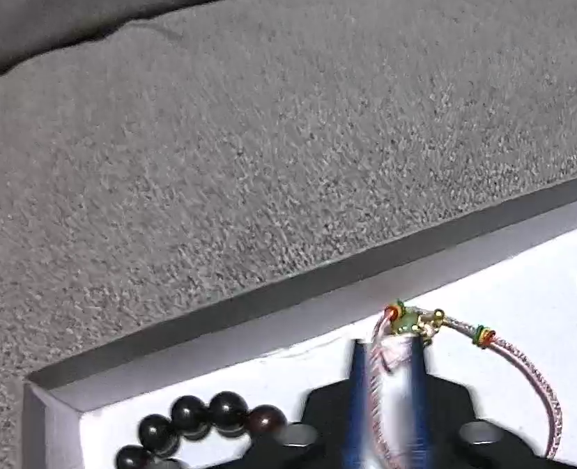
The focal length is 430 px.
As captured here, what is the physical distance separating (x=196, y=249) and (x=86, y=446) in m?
0.10

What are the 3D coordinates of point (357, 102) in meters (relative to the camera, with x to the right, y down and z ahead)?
(0.042, -0.085, 0.264)

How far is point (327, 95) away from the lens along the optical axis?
0.893ft

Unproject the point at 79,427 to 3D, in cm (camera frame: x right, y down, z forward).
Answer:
(-9.1, 7.6, 15.0)

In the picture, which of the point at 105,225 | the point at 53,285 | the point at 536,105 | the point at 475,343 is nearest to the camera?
the point at 475,343

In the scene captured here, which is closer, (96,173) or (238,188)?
(238,188)

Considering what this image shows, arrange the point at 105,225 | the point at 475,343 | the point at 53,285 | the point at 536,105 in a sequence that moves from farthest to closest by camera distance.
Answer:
1. the point at 536,105
2. the point at 105,225
3. the point at 53,285
4. the point at 475,343

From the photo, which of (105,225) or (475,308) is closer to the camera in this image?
(475,308)

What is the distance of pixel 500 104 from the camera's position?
248mm

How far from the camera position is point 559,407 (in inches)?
4.86

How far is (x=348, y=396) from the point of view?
0.312ft

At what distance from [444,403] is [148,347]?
101 millimetres

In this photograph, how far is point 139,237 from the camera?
212mm

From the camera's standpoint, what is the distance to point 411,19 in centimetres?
34.9

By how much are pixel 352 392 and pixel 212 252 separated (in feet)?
0.39

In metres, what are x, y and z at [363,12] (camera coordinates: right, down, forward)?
(0.061, -0.211, 0.366)

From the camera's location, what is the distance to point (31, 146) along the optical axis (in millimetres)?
292

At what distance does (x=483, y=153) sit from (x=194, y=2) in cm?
37.8

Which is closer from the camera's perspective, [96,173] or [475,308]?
[475,308]

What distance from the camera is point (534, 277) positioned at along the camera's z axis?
16.0 centimetres

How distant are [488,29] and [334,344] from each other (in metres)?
0.33

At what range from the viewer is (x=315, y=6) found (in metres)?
0.39

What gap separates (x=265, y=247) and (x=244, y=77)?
0.540ft
